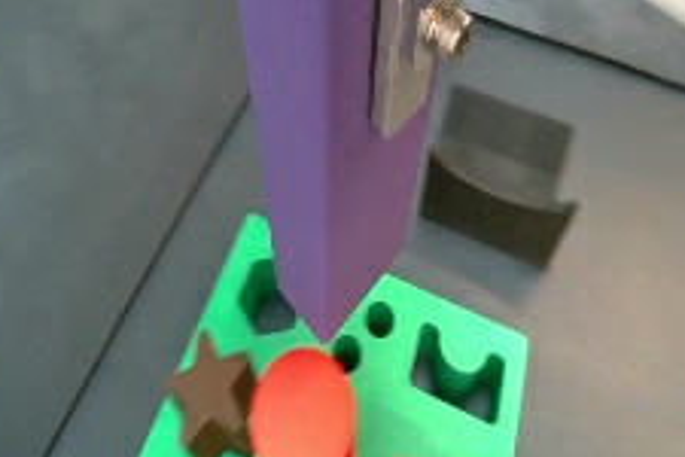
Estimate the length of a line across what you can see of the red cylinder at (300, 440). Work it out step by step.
Real span: about 4.7 cm
Edges: (254, 440), (354, 440)
Span in the image = 354 - 254 = 100 px
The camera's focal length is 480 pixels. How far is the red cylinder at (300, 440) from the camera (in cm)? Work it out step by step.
Depth = focal length * real span / span in the image = 480 * 4.7 / 100 = 22.6 cm
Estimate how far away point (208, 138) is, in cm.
48.3
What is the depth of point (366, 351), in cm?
34.5
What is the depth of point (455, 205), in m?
0.425
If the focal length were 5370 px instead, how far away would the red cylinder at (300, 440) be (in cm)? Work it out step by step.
Depth = focal length * real span / span in the image = 5370 * 4.7 / 100 = 252.4 cm
